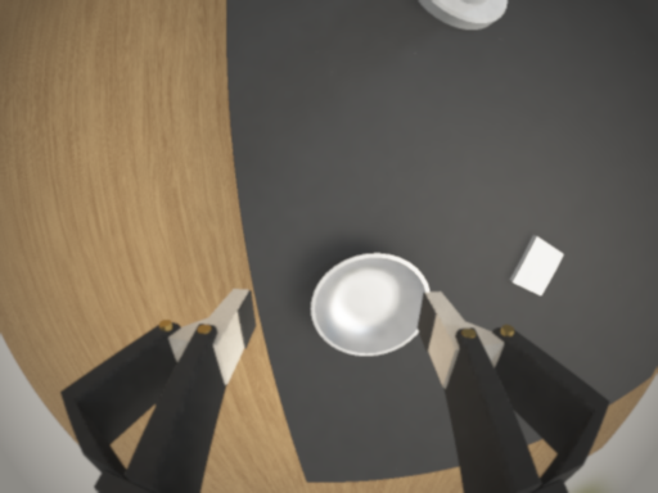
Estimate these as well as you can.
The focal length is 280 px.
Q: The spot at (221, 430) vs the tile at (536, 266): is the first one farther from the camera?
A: yes
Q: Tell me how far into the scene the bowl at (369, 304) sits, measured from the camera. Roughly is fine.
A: approximately 10 inches
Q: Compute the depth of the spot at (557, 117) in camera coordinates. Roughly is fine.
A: approximately 8 inches
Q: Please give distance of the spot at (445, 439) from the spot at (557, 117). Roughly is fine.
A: approximately 18 inches
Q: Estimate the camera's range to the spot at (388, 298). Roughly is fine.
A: approximately 10 inches
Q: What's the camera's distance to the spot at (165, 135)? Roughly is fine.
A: approximately 40 inches
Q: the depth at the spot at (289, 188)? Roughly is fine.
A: approximately 9 inches
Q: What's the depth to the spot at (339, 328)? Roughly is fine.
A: approximately 10 inches
